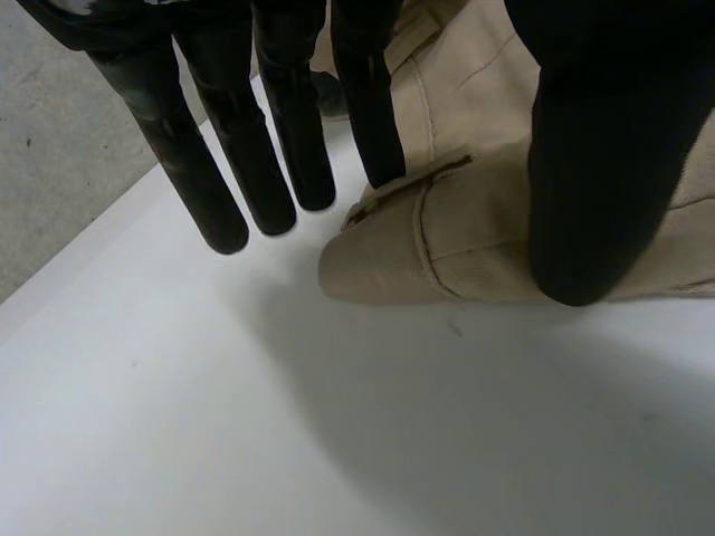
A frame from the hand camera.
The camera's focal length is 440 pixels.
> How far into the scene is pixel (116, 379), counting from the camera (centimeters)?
20.9 cm, roughly.
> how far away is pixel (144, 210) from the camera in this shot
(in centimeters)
The depth is 41.5 cm.
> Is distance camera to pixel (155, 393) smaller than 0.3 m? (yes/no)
yes
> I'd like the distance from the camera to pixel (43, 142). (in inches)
Roughly 18.6 in from the viewpoint.
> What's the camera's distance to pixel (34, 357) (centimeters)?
Somewhere near 29.4 cm.
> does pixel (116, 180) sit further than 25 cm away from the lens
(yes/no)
yes
